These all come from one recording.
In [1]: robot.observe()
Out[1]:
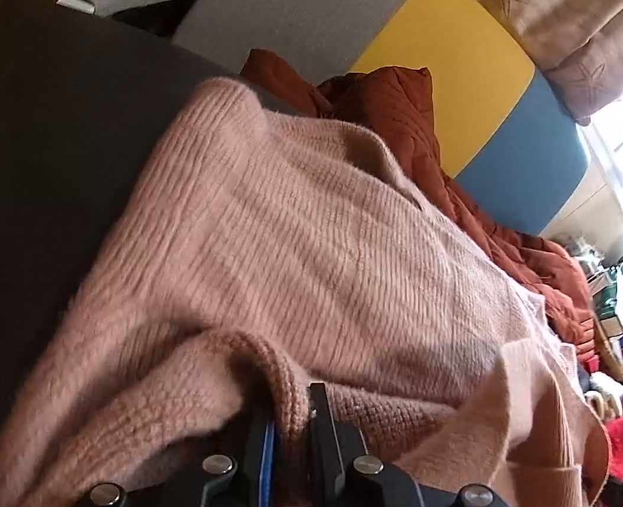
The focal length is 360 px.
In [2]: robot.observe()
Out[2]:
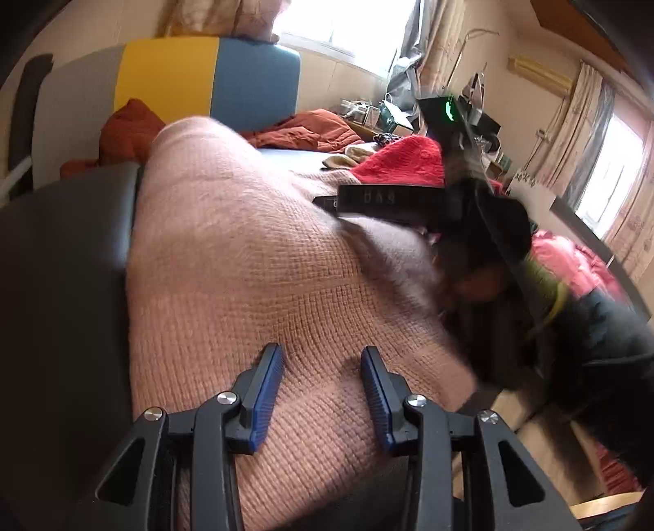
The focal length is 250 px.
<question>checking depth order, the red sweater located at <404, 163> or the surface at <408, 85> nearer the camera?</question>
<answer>The red sweater located at <404, 163> is closest.</answer>
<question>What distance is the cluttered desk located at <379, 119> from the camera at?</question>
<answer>1211 millimetres or so.</answer>
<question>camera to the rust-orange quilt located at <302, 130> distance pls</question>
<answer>Depth: 568 millimetres.</answer>
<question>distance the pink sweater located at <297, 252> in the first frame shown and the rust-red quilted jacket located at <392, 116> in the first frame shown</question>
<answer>468 millimetres</answer>
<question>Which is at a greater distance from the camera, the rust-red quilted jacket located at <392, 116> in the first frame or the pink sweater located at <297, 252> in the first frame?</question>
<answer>That would be the rust-red quilted jacket.</answer>
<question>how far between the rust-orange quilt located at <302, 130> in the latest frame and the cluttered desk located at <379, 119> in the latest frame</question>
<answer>938 millimetres</answer>
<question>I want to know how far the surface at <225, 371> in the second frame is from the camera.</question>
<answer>Looks like 99 millimetres.</answer>
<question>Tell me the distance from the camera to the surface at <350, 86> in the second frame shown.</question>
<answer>Somewhere near 1194 millimetres.</answer>
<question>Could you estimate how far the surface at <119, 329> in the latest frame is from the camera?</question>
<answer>It's roughly 139 millimetres from the lens.</answer>
